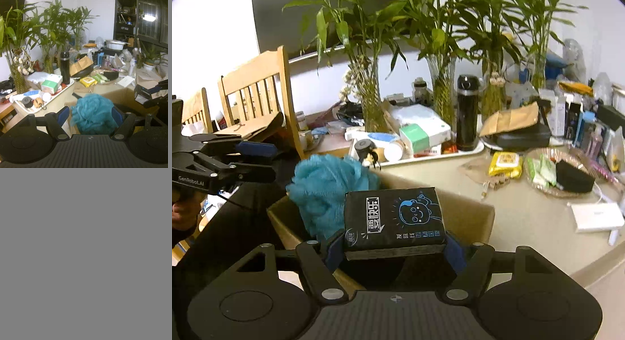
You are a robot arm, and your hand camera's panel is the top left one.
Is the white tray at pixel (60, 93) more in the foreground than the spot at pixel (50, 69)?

Yep

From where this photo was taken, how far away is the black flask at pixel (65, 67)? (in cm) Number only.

63.9

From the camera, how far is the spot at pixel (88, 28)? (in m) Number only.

1.556

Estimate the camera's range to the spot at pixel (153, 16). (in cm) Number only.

139.7

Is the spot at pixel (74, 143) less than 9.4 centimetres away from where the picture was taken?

Yep

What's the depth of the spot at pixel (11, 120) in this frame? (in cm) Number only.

60.9

